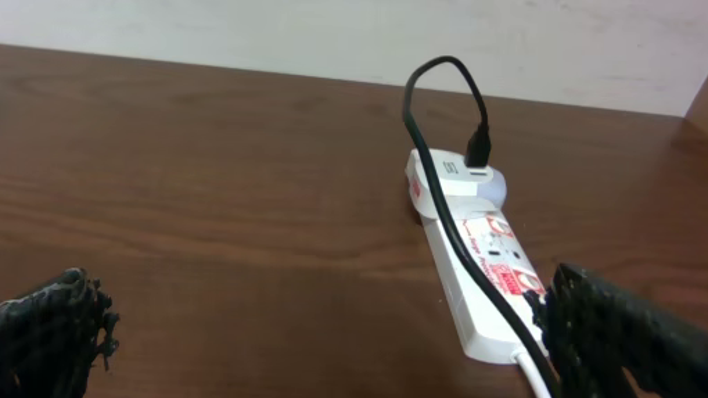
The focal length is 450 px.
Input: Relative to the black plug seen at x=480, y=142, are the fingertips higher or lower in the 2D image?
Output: lower
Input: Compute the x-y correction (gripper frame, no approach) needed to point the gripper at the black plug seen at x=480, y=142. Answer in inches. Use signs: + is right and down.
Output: [5.1, 2.8]
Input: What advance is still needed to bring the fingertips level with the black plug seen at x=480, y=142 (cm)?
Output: 24.9
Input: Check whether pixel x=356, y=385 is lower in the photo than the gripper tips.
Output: yes
